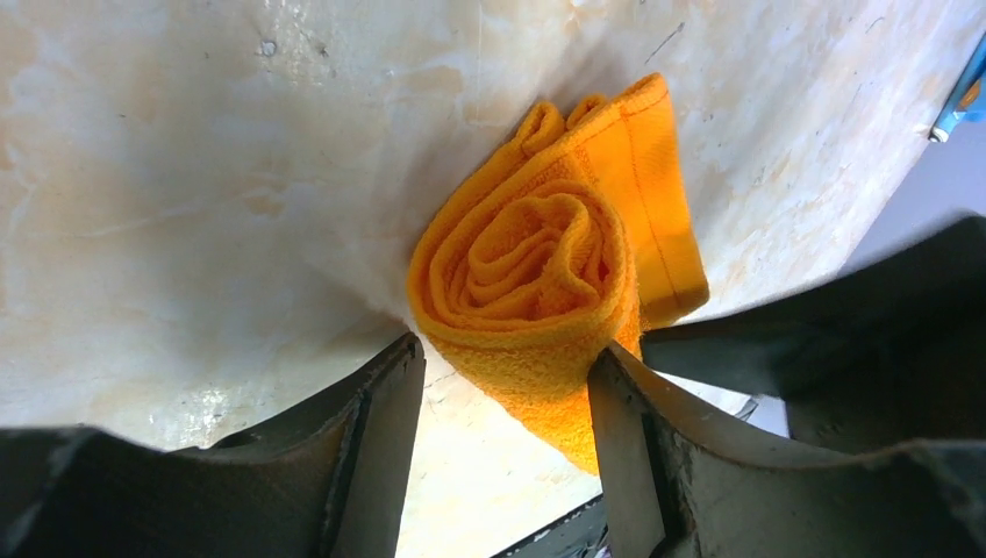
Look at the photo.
### Tell me which way, left or right, the TCP should go for the towel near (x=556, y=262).
Right.

